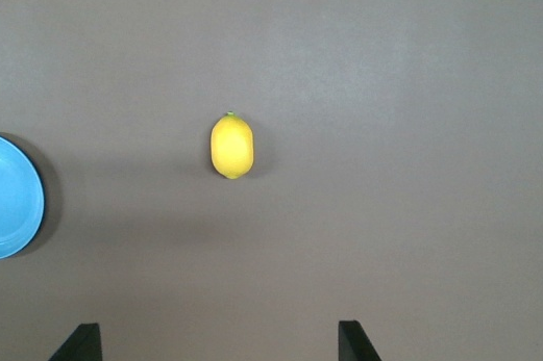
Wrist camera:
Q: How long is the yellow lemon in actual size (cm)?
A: 9.1 cm
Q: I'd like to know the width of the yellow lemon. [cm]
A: 5.7 cm
